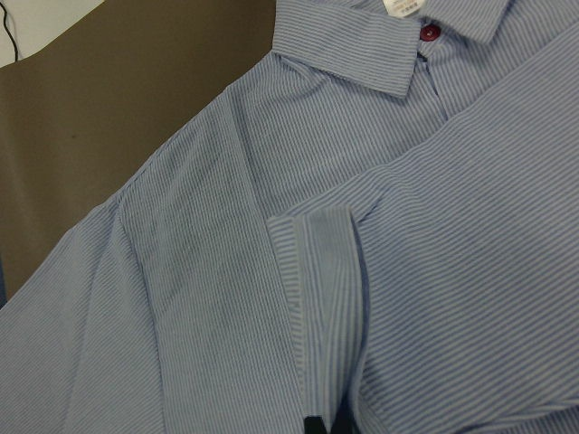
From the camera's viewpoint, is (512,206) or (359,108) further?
(359,108)

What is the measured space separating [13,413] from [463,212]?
394 millimetres

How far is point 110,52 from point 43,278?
213 mm

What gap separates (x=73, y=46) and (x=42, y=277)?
222 millimetres

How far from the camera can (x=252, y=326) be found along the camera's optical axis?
28.5cm

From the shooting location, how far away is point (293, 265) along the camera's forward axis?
214 mm

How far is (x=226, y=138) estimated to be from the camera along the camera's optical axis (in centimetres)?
32.1

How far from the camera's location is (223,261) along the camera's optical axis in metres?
0.301

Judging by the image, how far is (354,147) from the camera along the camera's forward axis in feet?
0.913

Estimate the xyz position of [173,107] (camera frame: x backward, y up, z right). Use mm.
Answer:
(-346, 90, -97)

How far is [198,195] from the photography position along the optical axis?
32.2 centimetres

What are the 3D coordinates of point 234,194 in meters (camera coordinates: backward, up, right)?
(-0.308, 0.015, -0.041)

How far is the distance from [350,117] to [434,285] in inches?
5.00

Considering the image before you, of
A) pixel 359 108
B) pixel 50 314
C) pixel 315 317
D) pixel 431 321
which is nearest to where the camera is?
pixel 315 317

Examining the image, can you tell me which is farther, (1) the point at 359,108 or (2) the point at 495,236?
(1) the point at 359,108

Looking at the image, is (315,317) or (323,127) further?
(323,127)

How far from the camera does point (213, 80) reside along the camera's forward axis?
33.4 centimetres

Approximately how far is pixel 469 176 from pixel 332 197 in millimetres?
83

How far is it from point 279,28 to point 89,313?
271 mm

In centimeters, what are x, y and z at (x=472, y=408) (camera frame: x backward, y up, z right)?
(-19.5, -9.0, 8.5)

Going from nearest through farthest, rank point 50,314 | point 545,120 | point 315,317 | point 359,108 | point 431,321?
1. point 315,317
2. point 431,321
3. point 545,120
4. point 359,108
5. point 50,314

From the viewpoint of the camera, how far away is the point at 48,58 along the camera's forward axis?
1.370 feet

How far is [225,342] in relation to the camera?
290mm
